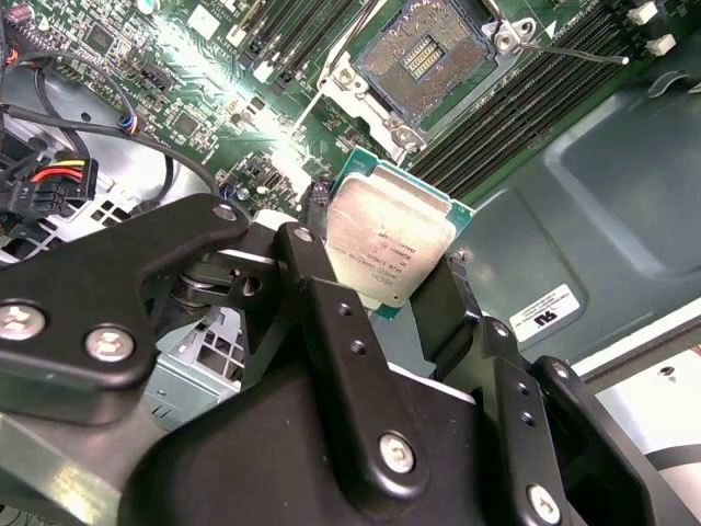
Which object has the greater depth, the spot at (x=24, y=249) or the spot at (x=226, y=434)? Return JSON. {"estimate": "spot at (x=24, y=249)"}
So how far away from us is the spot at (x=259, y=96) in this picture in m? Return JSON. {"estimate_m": 0.246}
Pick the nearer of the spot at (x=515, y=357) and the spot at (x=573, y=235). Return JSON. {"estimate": "spot at (x=515, y=357)"}
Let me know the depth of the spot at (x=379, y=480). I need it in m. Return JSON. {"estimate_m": 0.058}
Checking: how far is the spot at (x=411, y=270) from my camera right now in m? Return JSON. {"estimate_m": 0.152}
